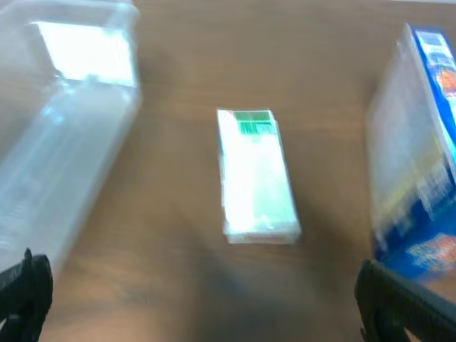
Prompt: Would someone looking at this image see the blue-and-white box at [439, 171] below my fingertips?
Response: No.

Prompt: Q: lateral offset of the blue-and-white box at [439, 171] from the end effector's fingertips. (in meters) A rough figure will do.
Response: 0.13 m right.

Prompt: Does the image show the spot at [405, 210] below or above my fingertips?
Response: Above.

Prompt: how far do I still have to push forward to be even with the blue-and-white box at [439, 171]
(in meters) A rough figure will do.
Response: 0.09 m.

